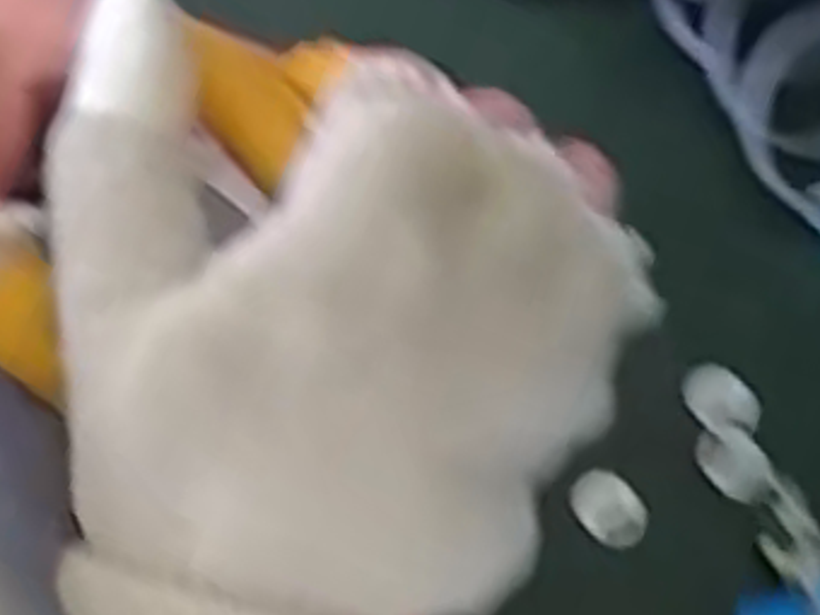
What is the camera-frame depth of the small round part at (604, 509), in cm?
37.6
